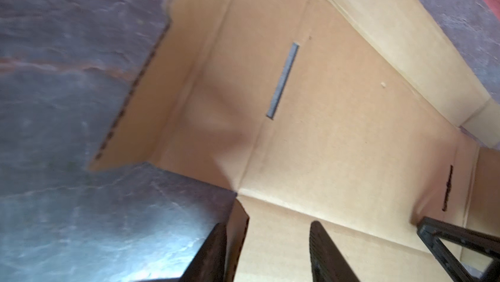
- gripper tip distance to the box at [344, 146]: 10.7 cm
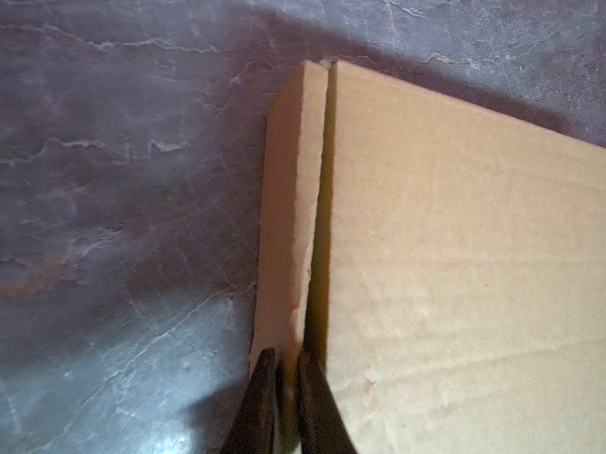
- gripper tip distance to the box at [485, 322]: 9.4 cm
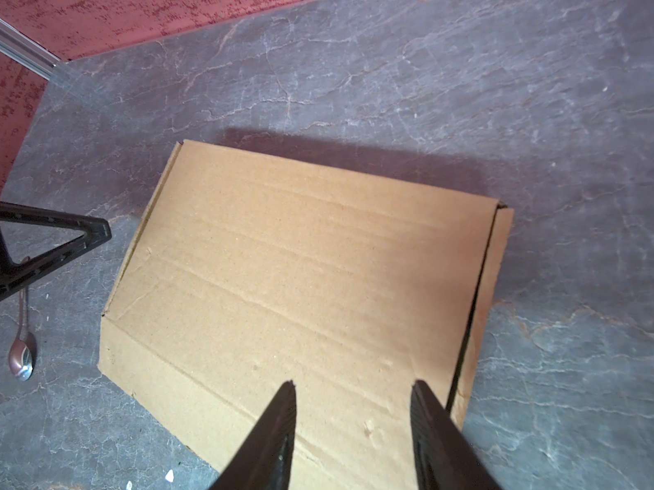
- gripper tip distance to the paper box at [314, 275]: 9.3 cm
